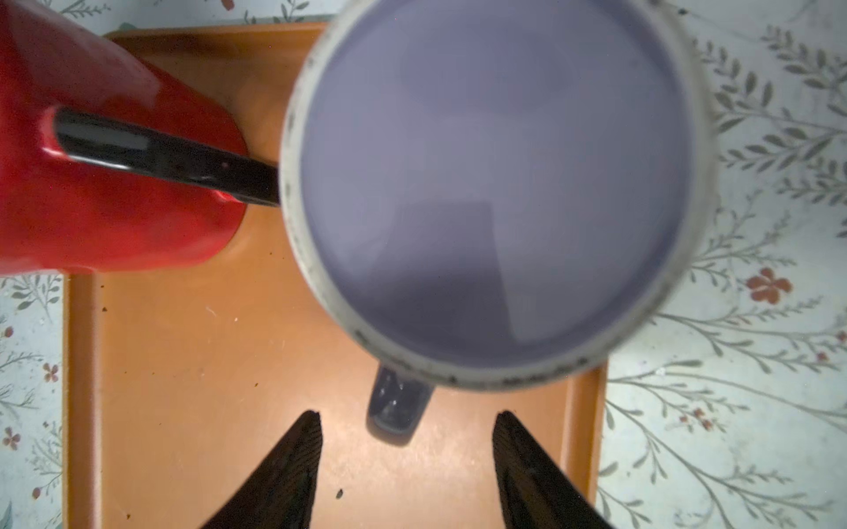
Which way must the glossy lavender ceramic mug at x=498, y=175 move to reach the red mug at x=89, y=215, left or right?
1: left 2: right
1
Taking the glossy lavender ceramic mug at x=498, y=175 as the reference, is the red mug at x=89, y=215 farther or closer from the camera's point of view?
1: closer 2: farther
2
